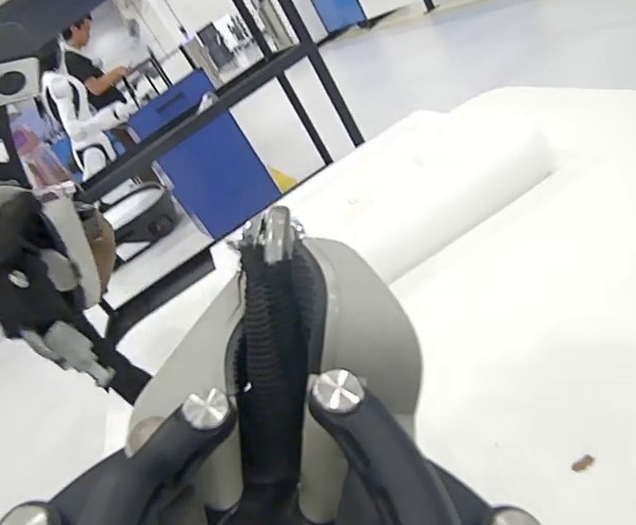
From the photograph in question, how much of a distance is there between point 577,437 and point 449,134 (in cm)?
33.0

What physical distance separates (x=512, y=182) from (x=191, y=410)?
39.2 cm

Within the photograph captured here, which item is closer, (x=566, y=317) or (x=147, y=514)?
(x=147, y=514)

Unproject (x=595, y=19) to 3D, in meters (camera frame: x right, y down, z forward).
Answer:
(1.328, -1.175, 2.410)

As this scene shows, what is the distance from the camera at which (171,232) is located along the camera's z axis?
9.970ft

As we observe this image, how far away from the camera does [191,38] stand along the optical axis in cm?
464.5

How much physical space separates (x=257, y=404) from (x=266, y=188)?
6.504 ft

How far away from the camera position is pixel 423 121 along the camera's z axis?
0.540 meters

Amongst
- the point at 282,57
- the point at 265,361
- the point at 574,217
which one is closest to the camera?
the point at 265,361

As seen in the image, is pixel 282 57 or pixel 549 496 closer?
pixel 549 496

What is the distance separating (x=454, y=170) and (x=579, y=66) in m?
2.038

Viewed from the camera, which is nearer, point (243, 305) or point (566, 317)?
point (243, 305)

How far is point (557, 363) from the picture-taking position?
0.908 ft

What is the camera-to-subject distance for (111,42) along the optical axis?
472.1 cm

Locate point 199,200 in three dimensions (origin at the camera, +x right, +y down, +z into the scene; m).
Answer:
(-0.517, -0.257, 1.990)

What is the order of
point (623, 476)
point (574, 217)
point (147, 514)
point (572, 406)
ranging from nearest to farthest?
point (147, 514) < point (623, 476) < point (572, 406) < point (574, 217)

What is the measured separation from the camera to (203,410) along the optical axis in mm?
80

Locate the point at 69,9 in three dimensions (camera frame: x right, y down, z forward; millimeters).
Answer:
(-489, -492, 911)

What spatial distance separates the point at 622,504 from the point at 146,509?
216mm

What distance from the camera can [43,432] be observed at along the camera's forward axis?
1646 mm

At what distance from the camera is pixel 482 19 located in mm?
3384

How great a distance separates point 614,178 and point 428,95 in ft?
8.094

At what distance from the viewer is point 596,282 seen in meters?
0.310
